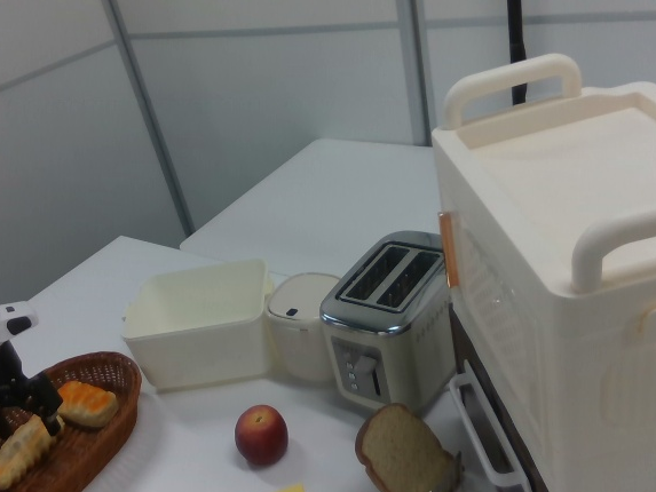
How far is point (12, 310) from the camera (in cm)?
101.6
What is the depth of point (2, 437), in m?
1.09
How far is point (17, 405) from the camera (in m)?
1.04
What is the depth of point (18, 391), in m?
1.03
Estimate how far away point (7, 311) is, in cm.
101.0
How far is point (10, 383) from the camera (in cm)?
102.6
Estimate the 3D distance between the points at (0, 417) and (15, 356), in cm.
12.7
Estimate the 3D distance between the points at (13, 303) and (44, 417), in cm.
17.6
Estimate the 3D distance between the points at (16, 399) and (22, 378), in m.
0.03
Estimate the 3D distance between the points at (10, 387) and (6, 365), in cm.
4.1
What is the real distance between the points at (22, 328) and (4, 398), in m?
0.11
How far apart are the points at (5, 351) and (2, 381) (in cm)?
4.3
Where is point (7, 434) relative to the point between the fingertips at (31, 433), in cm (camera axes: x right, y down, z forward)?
-4.2, 0.4, 1.1
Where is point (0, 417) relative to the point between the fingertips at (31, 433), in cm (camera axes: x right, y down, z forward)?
-4.9, -2.5, 0.2
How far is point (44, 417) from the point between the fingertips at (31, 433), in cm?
6.6
